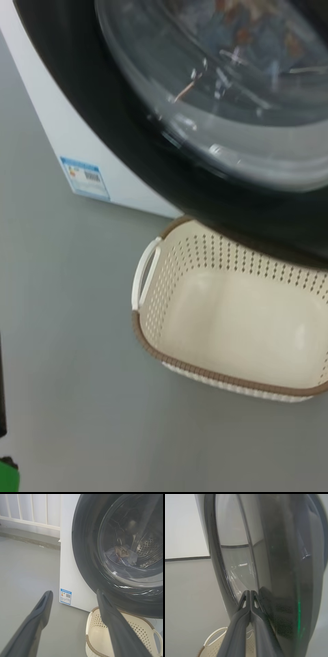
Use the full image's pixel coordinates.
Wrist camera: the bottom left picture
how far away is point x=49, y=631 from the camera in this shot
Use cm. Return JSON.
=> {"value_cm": 53.3}
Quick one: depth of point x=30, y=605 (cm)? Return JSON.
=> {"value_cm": 64.0}
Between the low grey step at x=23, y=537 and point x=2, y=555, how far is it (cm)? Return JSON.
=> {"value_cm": 32.3}
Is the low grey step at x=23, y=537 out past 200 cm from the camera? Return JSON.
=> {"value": false}
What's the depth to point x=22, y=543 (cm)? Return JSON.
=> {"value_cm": 128.4}
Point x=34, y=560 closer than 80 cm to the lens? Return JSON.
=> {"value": false}
